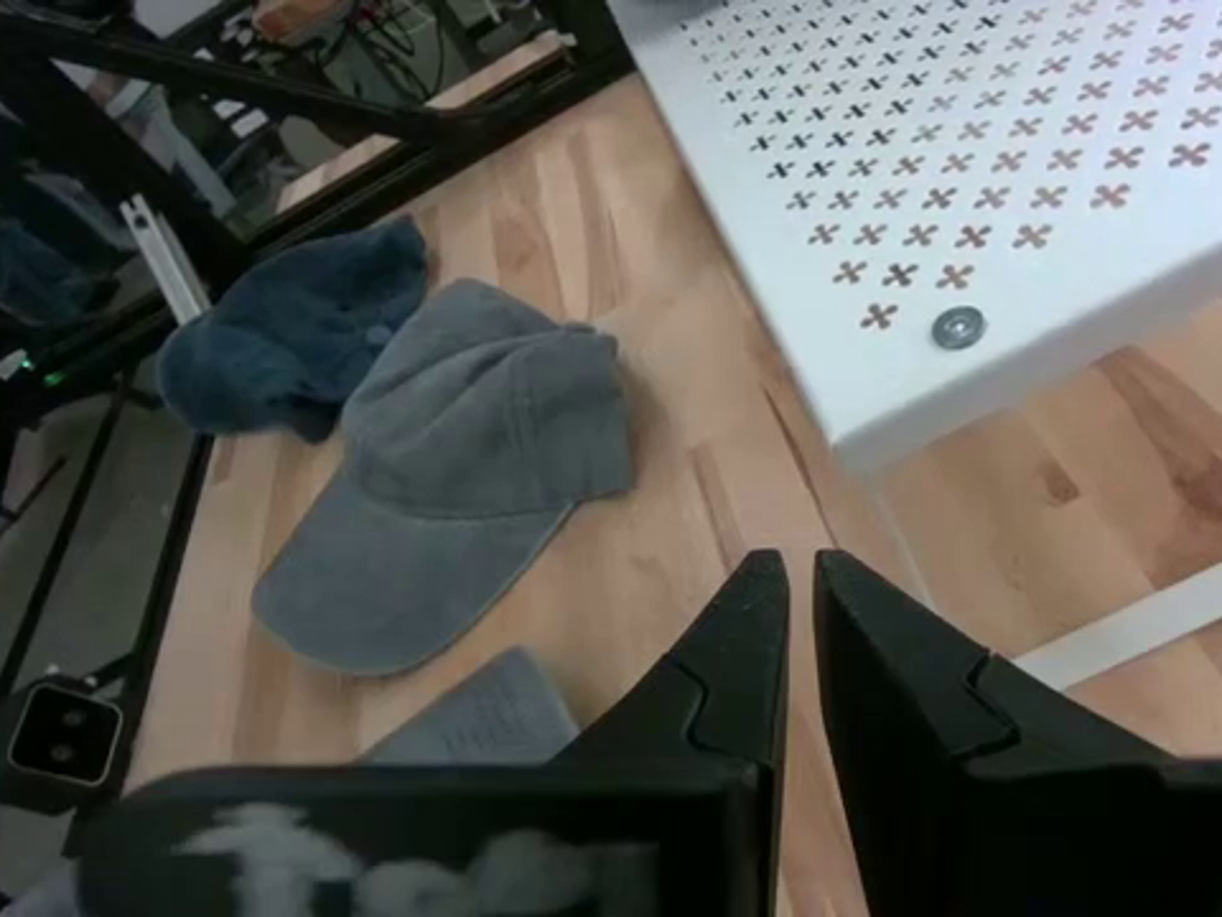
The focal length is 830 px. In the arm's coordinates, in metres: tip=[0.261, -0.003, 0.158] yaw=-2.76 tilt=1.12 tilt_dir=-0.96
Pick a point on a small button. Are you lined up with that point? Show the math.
Small button: pixel (958, 327)
Going straight down, the gripper lands at: (1044, 884)
Offset right in the image ~ 0.025 m (as if seen from straight overhead; perspective puts the point's pixel left of the landing spot)
Offset up in the image ~ 0.051 m
Image right, in the arm's axes = (cos(yaw), sin(yaw)) = (cos(-2.76), sin(-2.76)) = (-0.928, -0.372)
Image up, in the arm's axes = (-sin(yaw), cos(yaw)) = (0.372, -0.928)
Move = offset right * image right + offset up * image up = 0.025 * (-0.928, -0.372) + 0.051 * (0.372, -0.928) = (-0.004, -0.057) m
Goal = tip + move = (0.261, -0.003) + (-0.004, -0.057) = (0.257, -0.060) m
Length of the move = sqrt((-0.004)**2 + (-0.057)**2) = 0.057 m
Lined up (within 0.02 m)? 0.057 >= 0.02, so no
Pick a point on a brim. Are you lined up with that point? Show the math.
Brim: pixel (388, 576)
Going straight down, the gripper lands at: (1044, 884)
Offset right in the image ~ -0.247 m
Offset up in the image ~ 0.141 m
Image right, in the arm's axes = (cos(yaw), sin(yaw)) = (cos(-2.76), sin(-2.76)) = (-0.928, -0.372)
Image up, in the arm's axes = (-sin(yaw), cos(yaw)) = (0.372, -0.928)
Move = offset right * image right + offset up * image up = -0.247 * (-0.928, -0.372) + 0.141 * (0.372, -0.928) = (0.282, -0.039) m
Goal = tip + move = (0.261, -0.003) + (0.282, -0.039) = (0.543, -0.042) m
Length of the move = sqrt(0.282**2 + (-0.039)**2) = 0.285 m
Lined up (within 0.02 m)? 0.285 >= 0.02, so no
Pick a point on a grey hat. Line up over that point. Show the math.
Grey hat: pixel (482, 408)
Going straight down, the gripper lands at: (1044, 884)
Offset right in the image ~ -0.187 m
Offset up in the image ~ 0.198 m
Image right, in the arm's axes = (cos(yaw), sin(yaw)) = (cos(-2.76), sin(-2.76)) = (-0.928, -0.372)
Image up, in the arm's axes = (-sin(yaw), cos(yaw)) = (0.372, -0.928)
Move = offset right * image right + offset up * image up = -0.187 * (-0.928, -0.372) + 0.198 * (0.372, -0.928) = (0.247, -0.114) m
Goal = tip + move = (0.261, -0.003) + (0.247, -0.114) = (0.508, -0.117) m
Length of the move = sqrt(0.247**2 + (-0.114)**2) = 0.272 m
Lined up before the move (within 0.02 m)? 0.272 >= 0.02, so no
